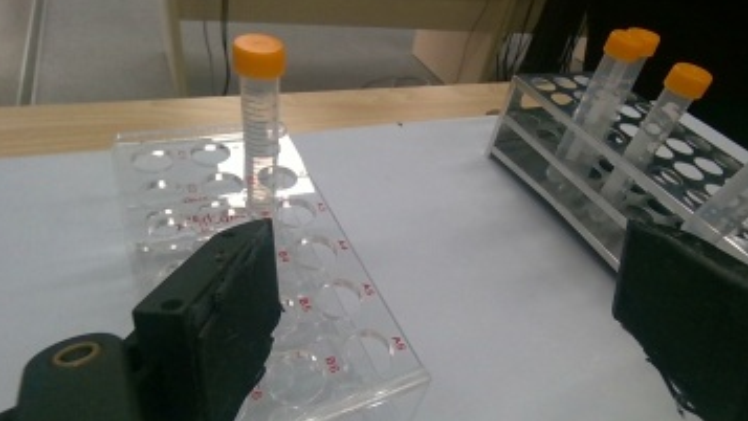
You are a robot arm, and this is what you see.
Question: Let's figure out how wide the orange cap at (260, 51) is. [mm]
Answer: 20

